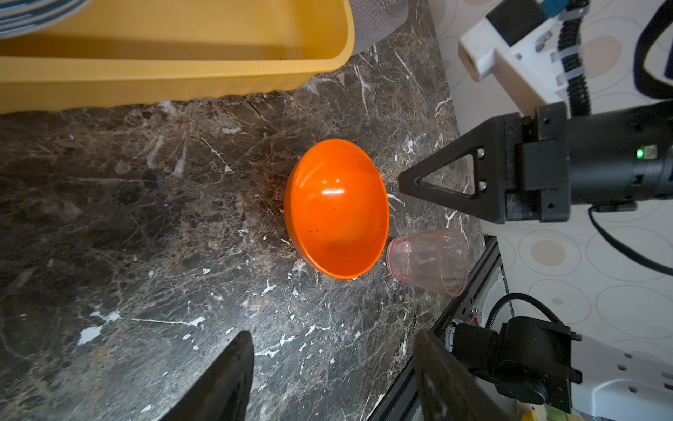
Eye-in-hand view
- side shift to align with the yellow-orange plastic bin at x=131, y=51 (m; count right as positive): -0.137
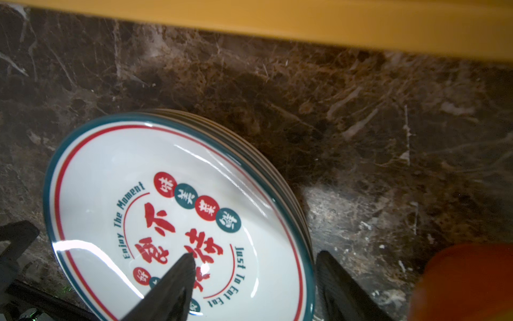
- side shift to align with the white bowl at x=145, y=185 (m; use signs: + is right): -0.077
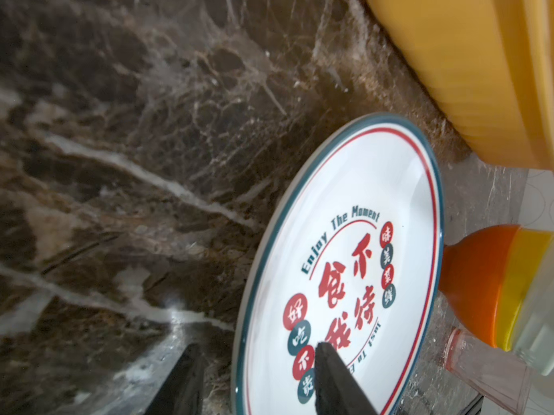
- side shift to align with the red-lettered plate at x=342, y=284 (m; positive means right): 0.054
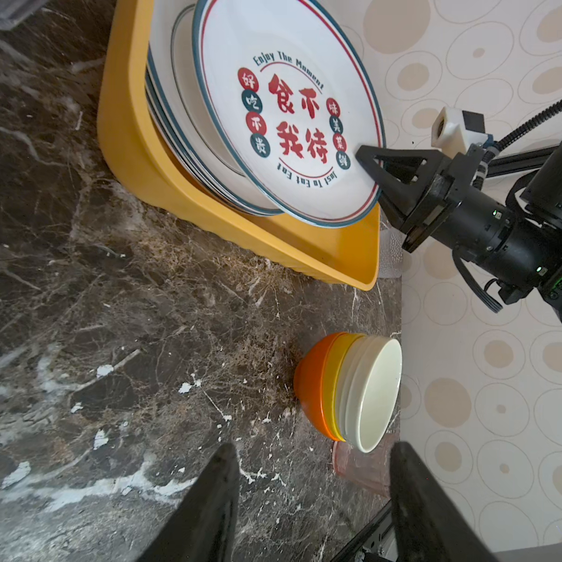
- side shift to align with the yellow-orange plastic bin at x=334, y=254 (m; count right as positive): 0.037
